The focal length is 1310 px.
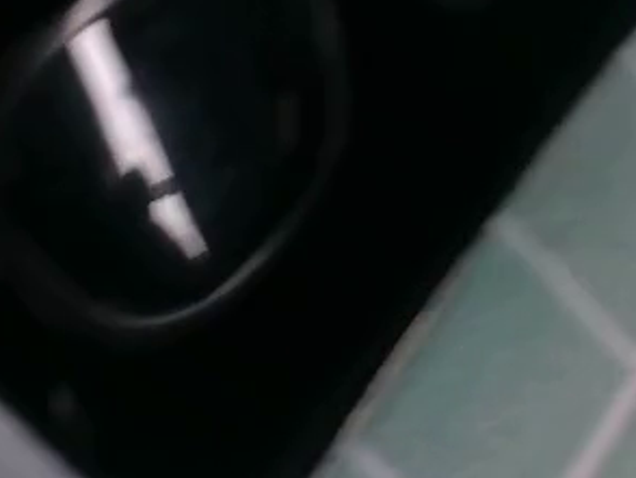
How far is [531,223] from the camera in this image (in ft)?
0.689

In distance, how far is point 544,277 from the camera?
0.207 m

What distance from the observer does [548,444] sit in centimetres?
19.7

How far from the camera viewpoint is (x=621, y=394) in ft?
0.674

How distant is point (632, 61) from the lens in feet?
0.758

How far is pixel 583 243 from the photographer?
8.38 inches

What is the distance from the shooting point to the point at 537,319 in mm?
204

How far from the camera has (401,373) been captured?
19.1cm
